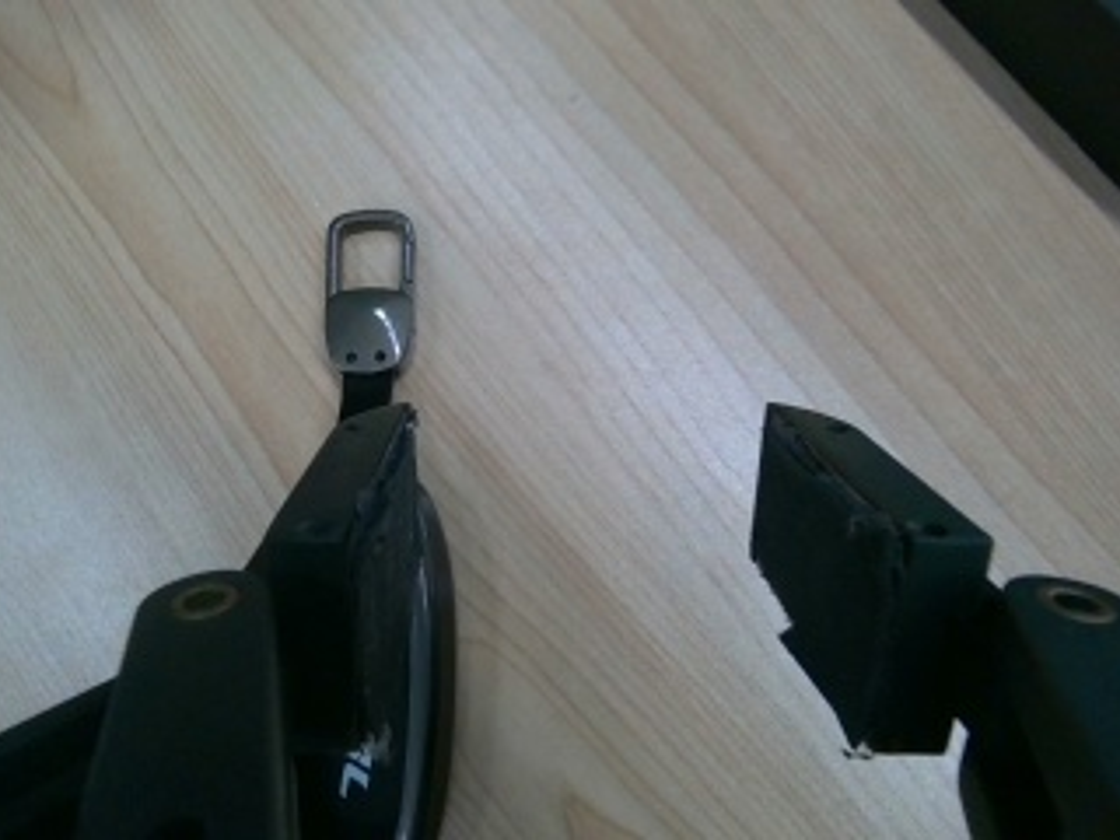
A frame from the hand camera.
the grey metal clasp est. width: 2 cm
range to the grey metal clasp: 18 cm
